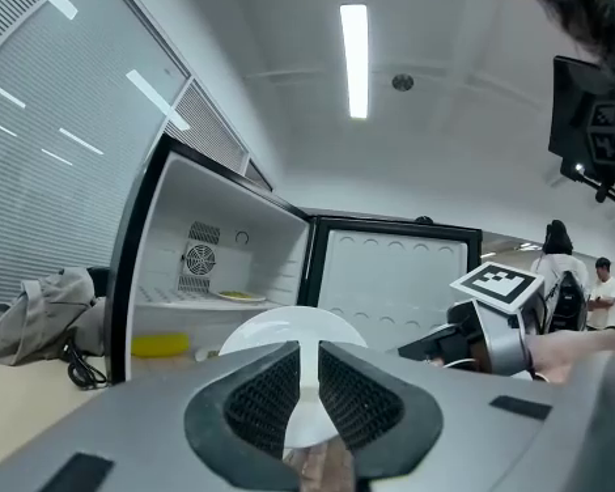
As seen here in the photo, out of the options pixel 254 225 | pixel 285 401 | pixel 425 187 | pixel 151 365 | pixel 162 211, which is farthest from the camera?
pixel 425 187

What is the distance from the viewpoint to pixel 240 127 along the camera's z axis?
6.443ft

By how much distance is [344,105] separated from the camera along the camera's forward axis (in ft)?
8.06

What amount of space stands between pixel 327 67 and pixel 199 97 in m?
1.53

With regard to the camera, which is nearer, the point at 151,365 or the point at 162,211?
the point at 151,365

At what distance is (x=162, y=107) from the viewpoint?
103.9cm

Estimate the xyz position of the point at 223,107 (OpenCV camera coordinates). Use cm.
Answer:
(-83.6, -137.1, 162.7)

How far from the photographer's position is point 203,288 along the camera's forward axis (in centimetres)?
51.0

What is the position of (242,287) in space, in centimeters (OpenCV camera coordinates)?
(-20.7, 13.3, 60.9)

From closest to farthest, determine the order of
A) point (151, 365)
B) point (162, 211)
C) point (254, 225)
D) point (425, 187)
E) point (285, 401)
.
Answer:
1. point (285, 401)
2. point (151, 365)
3. point (162, 211)
4. point (254, 225)
5. point (425, 187)

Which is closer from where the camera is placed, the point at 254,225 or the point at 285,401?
the point at 285,401

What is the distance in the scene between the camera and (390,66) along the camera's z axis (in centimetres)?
169.7

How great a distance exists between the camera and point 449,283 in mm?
391

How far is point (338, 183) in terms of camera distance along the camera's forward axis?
9.671 feet

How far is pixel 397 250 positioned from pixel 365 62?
1.82 metres

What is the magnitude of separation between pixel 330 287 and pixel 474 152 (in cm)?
363.4

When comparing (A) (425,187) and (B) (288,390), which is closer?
(B) (288,390)

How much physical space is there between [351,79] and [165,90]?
5.188ft

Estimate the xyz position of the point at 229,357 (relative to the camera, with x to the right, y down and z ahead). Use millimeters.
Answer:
(-37, 53, 83)

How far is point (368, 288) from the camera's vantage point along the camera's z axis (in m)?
0.45

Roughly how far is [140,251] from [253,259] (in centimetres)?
40.4

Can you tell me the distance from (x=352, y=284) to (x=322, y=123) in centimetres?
319.4

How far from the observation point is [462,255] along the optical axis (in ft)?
1.27
